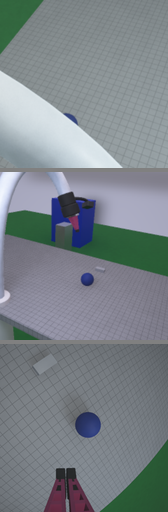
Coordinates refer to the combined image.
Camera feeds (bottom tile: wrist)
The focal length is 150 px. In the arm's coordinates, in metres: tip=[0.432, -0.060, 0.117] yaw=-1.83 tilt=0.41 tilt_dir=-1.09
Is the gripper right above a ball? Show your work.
Ball: at (87, 424)
Spot straight below the gripper: (31, 424)
Offset right in the picture ≈ 0.105 m
Offset up in the picture ≈ 0.002 m
Picture right, in the arm's axes = (cos(yaw), sin(yaw)) = (cos(-1.83), sin(-1.83)) = (-0.256, -0.967)
Picture up, in the arm's axes = (-sin(yaw), cos(yaw)) = (0.967, -0.256)
Move = offset right · picture right + offset up · picture up = 0.105 · (-0.256, -0.967) + 0.002 · (0.967, -0.256) = (-0.025, -0.102) m
Goal = tip + move = (0.432, -0.060) + (-0.025, -0.102) = (0.407, -0.162) m
Length of the move = √((-0.025)² + (-0.102)²) = 0.105 m
Lined up (within 0.02 m)? 0.105 ≥ 0.02, so no
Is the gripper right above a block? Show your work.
Block: at (44, 364)
Spot straight below the gripper: (31, 424)
Offset right in the picture ≈ 0.027 m
Offset up in the picture ≈ 0.123 m
Picture right, in the arm's axes = (cos(yaw), sin(yaw)) = (cos(-1.83), sin(-1.83)) = (-0.256, -0.967)
Picture up, in the arm's axes = (-sin(yaw), cos(yaw)) = (0.967, -0.256)
Move = offset right · picture right + offset up · picture up = 0.027 · (-0.256, -0.967) + 0.123 · (0.967, -0.256) = (0.112, -0.058) m
Goal = tip + move = (0.432, -0.060) + (0.112, -0.058) = (0.544, -0.118) m
Length of the move = √(0.112² + (-0.058)²) = 0.126 m
Lined up (within 0.02 m)? 0.126 ≥ 0.02, so no
